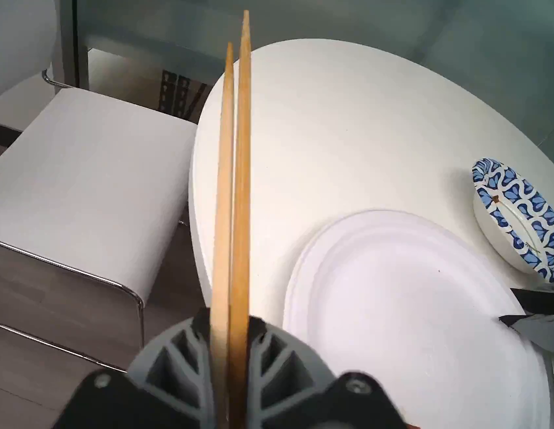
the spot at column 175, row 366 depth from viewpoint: 8.4 centimeters.
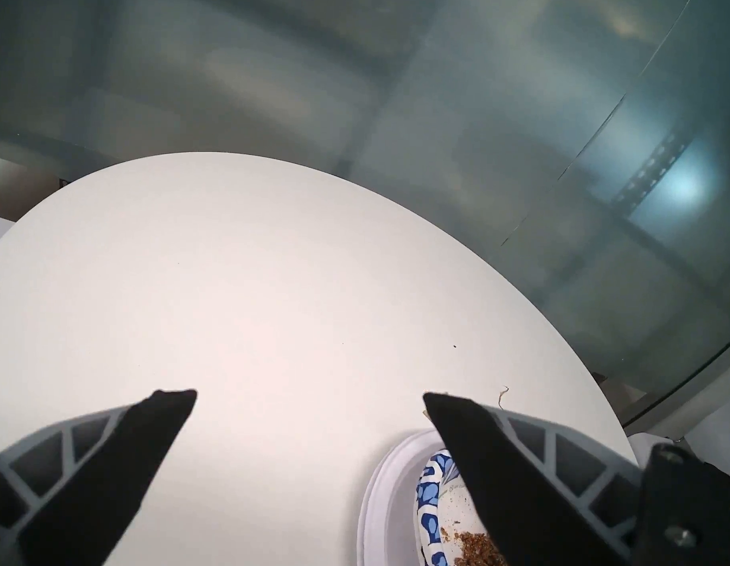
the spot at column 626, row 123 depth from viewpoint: 85.7 centimeters.
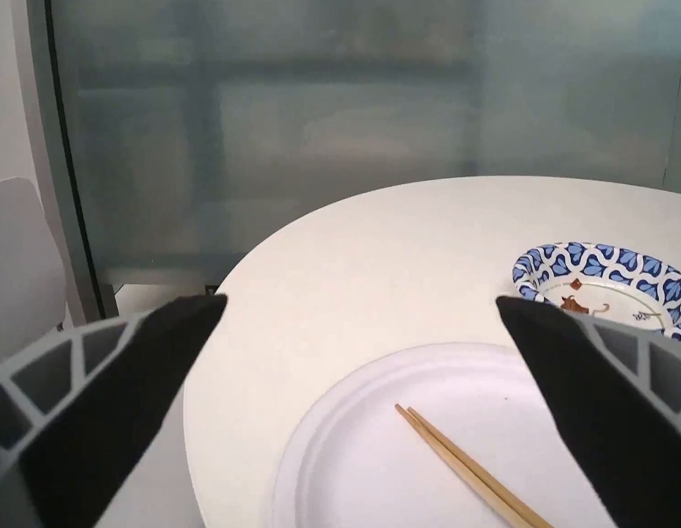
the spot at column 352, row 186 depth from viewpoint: 97.0 centimeters.
